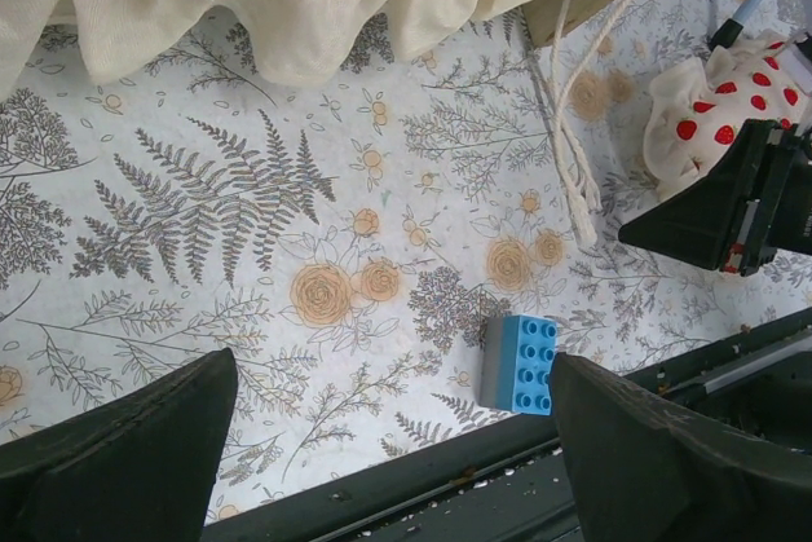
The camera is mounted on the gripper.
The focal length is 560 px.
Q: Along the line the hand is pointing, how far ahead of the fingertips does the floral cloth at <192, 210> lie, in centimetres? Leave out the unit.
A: 16.1
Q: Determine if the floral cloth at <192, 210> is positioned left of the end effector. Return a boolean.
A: true
